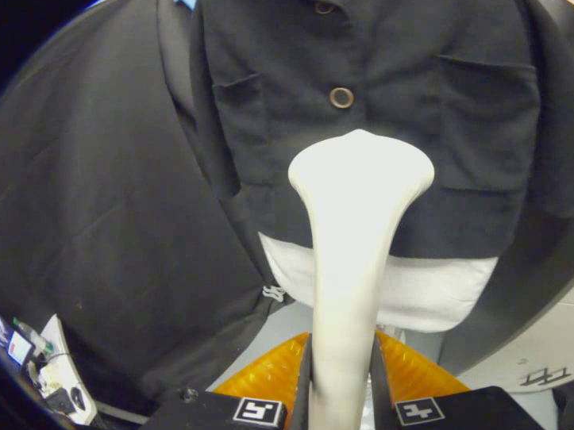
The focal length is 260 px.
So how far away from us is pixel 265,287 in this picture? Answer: 1.484 metres
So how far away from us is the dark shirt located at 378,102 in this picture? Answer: 0.203 metres
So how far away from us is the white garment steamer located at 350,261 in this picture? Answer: 0.125 metres
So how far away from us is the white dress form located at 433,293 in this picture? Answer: 0.252 metres
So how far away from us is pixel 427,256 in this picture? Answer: 0.229 metres
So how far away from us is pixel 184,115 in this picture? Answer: 0.834 metres
